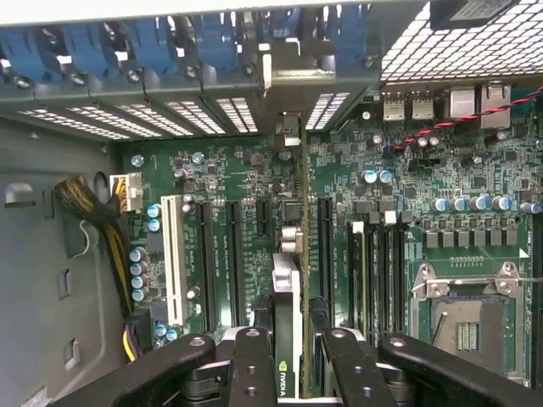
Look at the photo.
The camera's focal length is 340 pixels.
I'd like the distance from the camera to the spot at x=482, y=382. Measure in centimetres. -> 8.0 cm.
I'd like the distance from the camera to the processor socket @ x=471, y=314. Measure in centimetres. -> 22.4 cm.
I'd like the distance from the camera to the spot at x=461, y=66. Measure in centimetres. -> 16.2 cm.
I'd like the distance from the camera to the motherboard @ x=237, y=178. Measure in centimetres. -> 22.6 cm.
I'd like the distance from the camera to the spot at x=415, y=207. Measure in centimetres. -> 22.3 cm.
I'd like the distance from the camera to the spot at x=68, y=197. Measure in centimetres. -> 16.0 cm.
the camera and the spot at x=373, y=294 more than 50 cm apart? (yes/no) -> No.
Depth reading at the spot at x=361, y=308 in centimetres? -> 22.4 cm.
